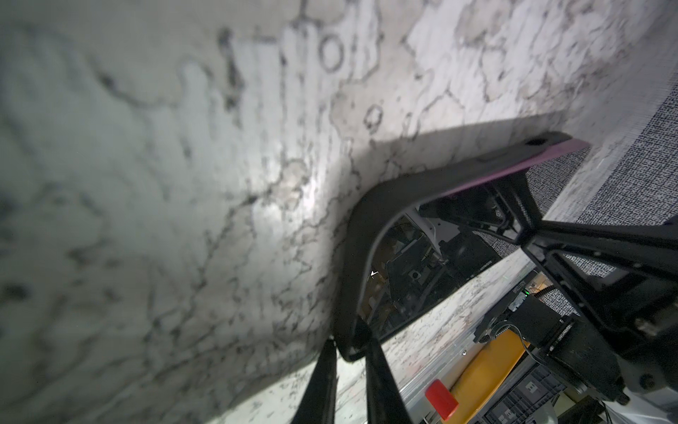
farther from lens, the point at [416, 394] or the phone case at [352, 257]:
the point at [416, 394]
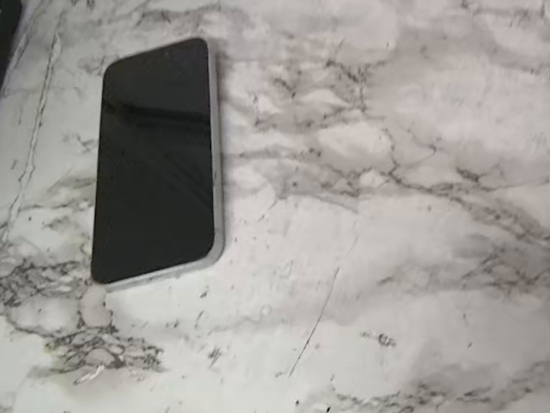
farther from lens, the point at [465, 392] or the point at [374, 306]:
the point at [374, 306]
